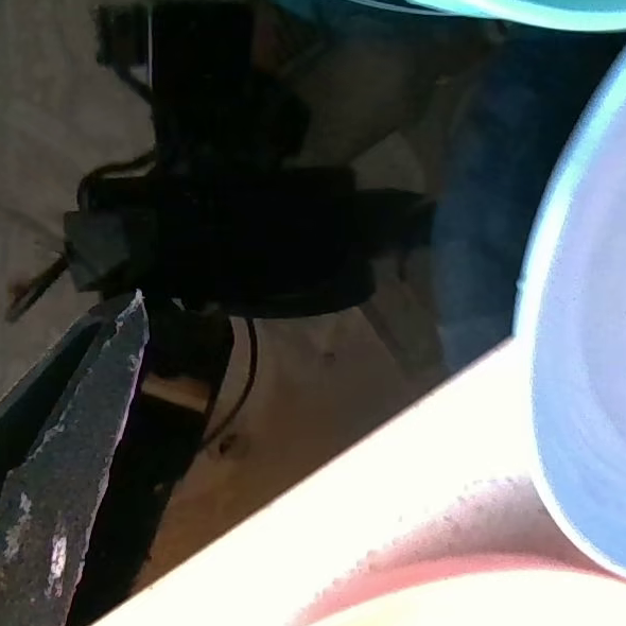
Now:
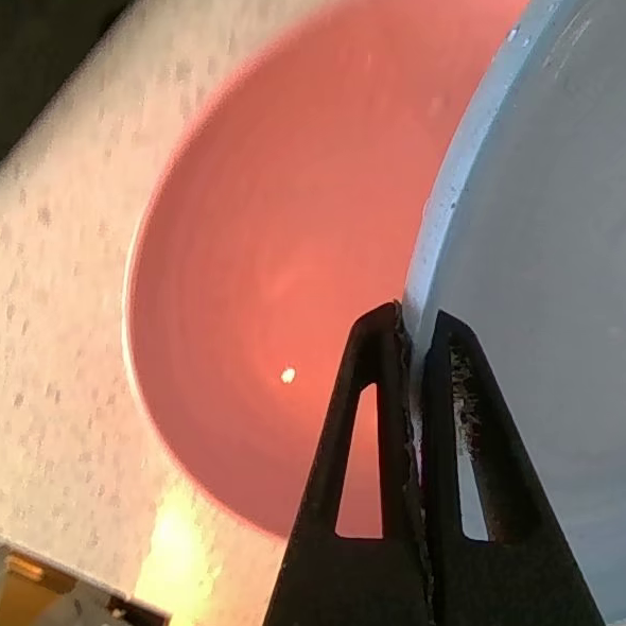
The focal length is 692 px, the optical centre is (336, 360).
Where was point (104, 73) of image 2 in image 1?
[179, 578]
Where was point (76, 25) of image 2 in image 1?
[167, 551]
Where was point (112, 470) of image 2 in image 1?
out of view
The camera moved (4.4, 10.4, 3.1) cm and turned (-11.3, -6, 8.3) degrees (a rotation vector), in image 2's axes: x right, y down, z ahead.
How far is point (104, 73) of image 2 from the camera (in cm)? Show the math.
Same point in image 1: (179, 578)
Lens distortion: small
Without the rotation = (179, 578) rotated by (11.3, 6, -8.3) degrees = (280, 447)
Disparity in y = 447 - 73 = 374 px
Pixels from centre = 447 - 360 = 87 px
Depth = (focal length · move down - pixels from centre · move ahead) / disparity = (692 · 10.4 - 87 · 3.1) / 374 = (7196.8 - 269.7) / 374 = 6927.1 / 374 = 18.5 cm
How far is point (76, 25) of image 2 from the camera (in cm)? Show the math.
Same point in image 1: (167, 551)
Lens distortion: small
Without the rotation = (167, 551) rotated by (11.3, 6, -8.3) degrees = (265, 424)
Disparity in y = 424 - 25 = 399 px
Pixels from centre = 424 - 360 = 64 px
Depth = (focal length · move down - pixels from centre · move ahead) / disparity = (692 · 10.4 - 64 · 3.1) / 399 = (7196.8 - 198.4) / 399 = 6998.4 / 399 = 17.5 cm
